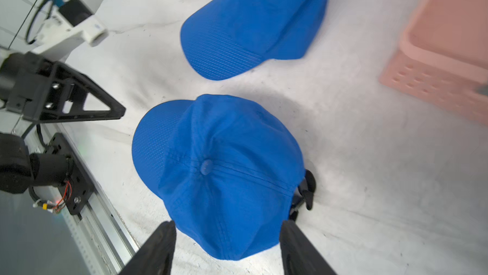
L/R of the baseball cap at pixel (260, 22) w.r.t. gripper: right
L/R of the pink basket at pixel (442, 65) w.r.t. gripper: right
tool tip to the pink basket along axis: 9.8 centimetres
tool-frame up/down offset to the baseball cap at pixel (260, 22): up: 9.5 centimetres
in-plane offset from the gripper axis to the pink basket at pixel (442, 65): right: 18.0 centimetres, up: 6.2 centimetres
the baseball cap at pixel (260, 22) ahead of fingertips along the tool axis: 22.2 centimetres
